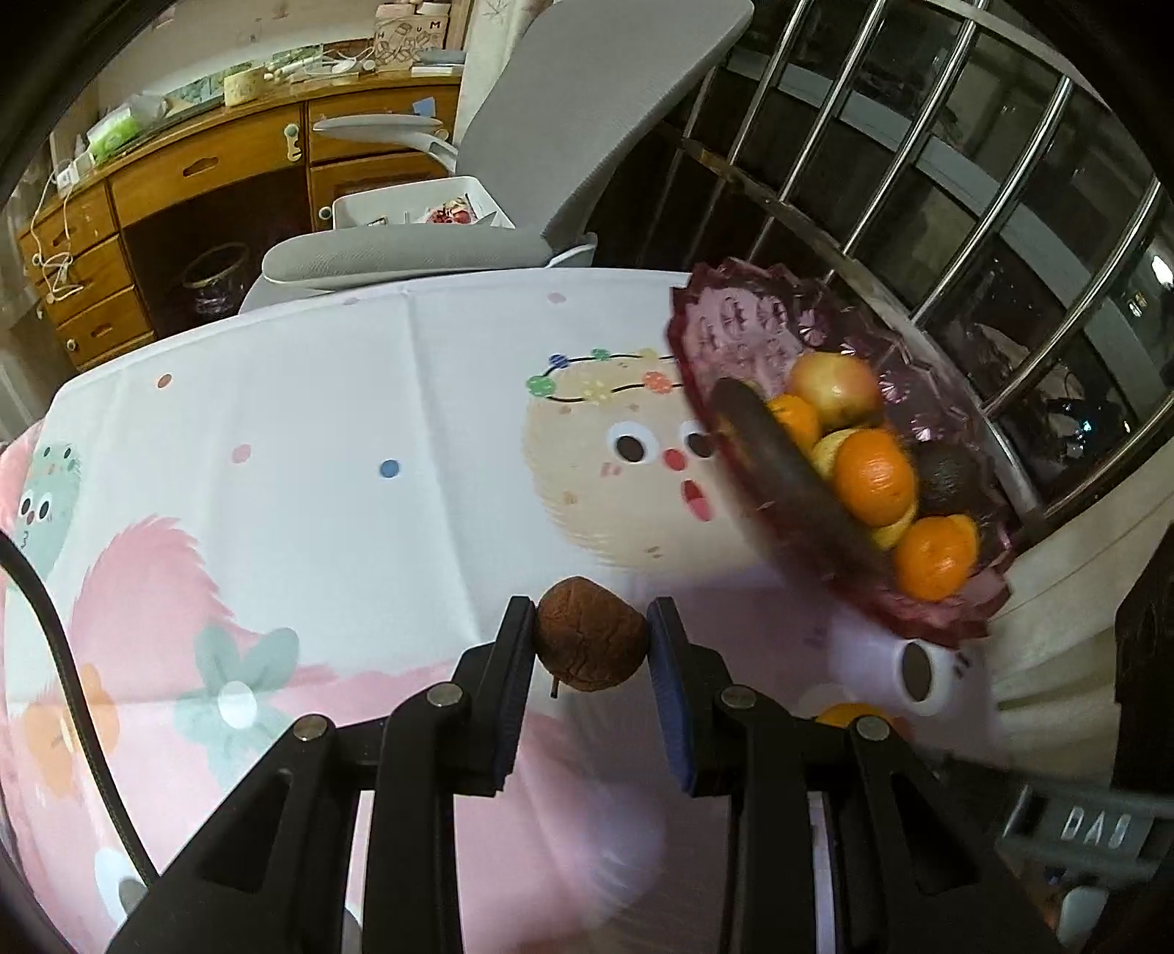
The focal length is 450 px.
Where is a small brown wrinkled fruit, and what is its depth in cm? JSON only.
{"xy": [591, 643], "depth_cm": 11.1}
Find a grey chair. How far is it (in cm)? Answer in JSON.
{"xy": [529, 147], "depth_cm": 44.3}
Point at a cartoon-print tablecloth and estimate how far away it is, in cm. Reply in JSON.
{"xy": [309, 441], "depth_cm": 20.6}
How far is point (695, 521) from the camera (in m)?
0.235
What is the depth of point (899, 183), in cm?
29.9
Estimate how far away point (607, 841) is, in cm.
14.6
